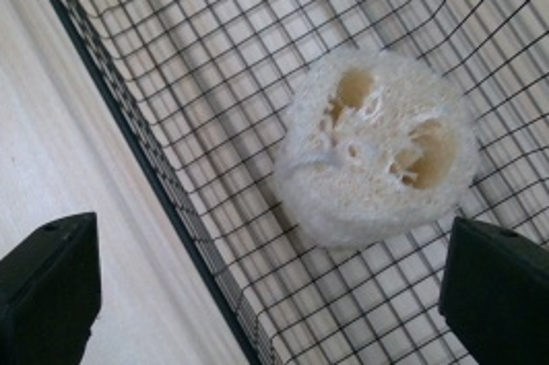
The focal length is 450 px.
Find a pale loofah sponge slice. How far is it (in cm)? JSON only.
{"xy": [376, 143], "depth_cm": 13.5}
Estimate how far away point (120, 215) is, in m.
0.223
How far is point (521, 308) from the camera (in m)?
0.074
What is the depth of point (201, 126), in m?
0.225
